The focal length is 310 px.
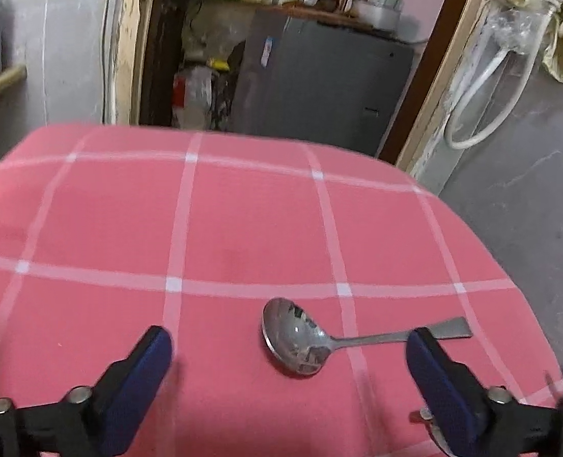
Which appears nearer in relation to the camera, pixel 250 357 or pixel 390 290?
pixel 250 357

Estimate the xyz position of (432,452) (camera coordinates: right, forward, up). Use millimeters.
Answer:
(78, 116, -114)

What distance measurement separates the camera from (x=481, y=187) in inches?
26.17

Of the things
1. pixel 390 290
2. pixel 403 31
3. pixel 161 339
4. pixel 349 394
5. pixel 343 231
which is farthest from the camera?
pixel 403 31

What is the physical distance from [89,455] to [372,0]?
1515 mm

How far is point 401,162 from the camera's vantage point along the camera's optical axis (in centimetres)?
79.5

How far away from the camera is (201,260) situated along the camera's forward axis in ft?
0.587

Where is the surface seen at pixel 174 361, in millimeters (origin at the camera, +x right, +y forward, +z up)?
(-52, 134, -63)

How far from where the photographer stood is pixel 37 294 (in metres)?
0.133

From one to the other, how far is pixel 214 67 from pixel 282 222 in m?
1.679

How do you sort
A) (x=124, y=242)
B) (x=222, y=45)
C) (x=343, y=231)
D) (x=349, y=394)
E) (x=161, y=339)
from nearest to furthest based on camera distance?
(x=161, y=339) < (x=349, y=394) < (x=124, y=242) < (x=343, y=231) < (x=222, y=45)

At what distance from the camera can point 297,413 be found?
0.129m

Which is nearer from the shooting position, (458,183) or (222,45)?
(458,183)

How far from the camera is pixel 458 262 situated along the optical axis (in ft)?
0.752

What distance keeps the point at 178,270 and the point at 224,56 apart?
5.749 ft

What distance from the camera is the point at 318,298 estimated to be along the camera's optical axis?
0.181 meters

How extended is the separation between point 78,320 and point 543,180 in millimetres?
761

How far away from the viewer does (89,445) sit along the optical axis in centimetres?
4.7

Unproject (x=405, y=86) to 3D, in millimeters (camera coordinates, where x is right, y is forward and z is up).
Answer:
(447, 998, 525)

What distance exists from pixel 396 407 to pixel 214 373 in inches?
3.78

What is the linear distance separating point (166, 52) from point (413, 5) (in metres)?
1.033

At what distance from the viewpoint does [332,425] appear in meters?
0.128
